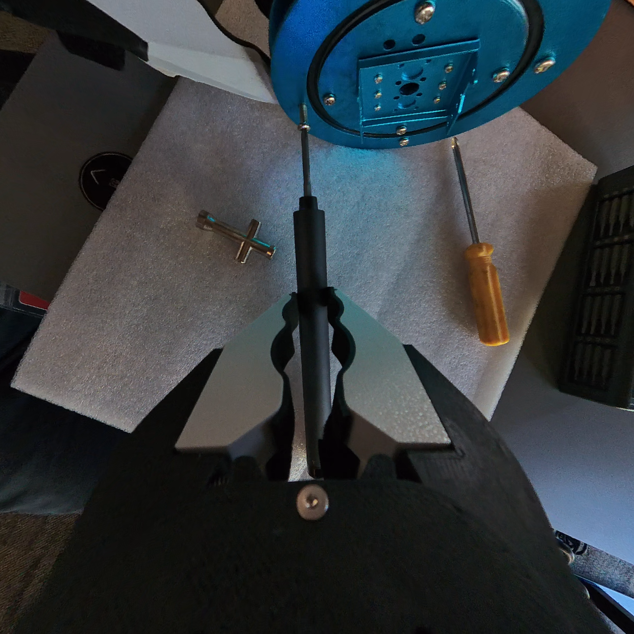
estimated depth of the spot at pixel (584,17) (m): 0.09
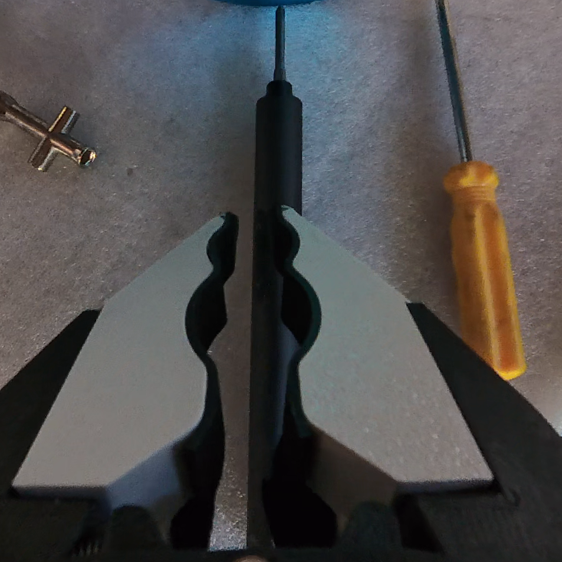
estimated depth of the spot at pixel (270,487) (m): 0.15
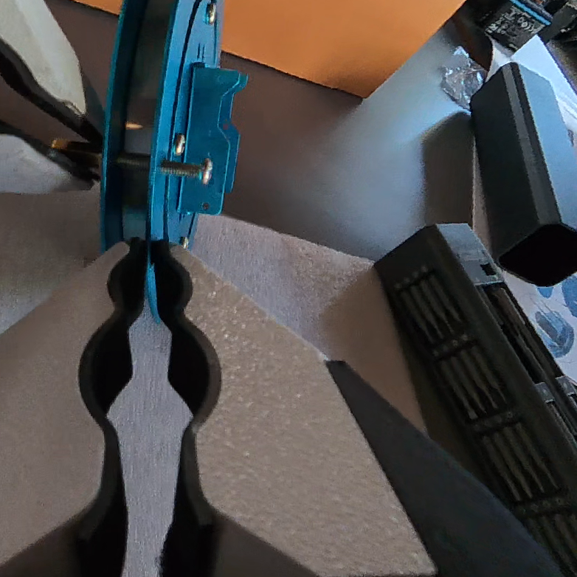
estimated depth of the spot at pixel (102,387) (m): 0.10
